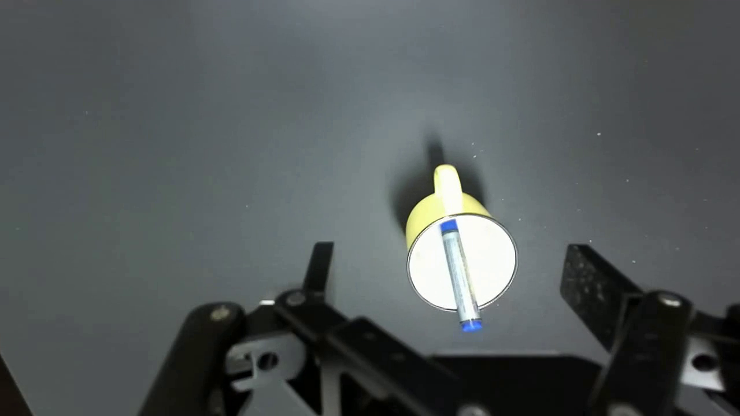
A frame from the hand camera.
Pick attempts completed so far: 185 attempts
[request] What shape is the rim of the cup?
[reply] The rim of the cup is round.
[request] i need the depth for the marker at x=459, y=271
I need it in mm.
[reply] 378 mm
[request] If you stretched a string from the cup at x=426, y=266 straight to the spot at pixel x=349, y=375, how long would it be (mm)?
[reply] 294 mm
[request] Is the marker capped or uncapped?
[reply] capped
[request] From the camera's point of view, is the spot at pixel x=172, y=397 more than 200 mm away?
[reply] no
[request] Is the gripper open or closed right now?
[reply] The gripper is open.
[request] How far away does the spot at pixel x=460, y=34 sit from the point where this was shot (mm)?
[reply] 392 mm
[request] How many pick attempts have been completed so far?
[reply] So far, 185 attempts have been completed.
